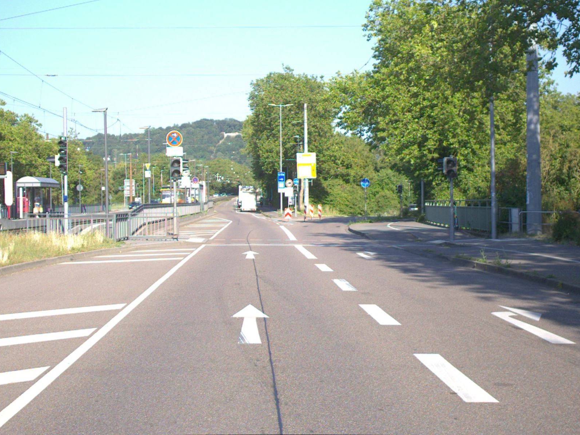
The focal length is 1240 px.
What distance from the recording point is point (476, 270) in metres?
26.5

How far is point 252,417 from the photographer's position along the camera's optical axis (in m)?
8.64

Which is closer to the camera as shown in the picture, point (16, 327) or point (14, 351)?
point (14, 351)

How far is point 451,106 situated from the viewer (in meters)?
73.9

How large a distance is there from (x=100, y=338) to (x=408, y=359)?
3500 mm

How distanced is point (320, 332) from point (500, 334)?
6.73ft

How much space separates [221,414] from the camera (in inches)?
343

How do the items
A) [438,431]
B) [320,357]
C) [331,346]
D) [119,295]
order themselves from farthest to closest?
[119,295], [331,346], [320,357], [438,431]

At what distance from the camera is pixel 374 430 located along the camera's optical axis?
27.2ft

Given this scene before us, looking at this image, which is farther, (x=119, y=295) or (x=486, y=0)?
(x=486, y=0)

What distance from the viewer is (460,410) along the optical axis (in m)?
8.98

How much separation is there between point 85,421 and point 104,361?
3084 millimetres

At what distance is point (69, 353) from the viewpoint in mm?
12039

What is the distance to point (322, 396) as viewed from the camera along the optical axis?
9.63 metres

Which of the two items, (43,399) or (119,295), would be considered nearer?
(43,399)

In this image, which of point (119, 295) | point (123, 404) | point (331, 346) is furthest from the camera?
point (119, 295)

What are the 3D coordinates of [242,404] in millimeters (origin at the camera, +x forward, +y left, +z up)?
(9232, 351, -1377)

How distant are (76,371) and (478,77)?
60.5 feet

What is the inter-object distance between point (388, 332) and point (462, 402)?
4.91m

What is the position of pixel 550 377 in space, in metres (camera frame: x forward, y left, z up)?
(10.79, -2.25, -1.38)

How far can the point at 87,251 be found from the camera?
30.8 metres

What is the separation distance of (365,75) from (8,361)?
217 feet

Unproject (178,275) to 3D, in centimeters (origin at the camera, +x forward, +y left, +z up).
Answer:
(2402, 217, -112)
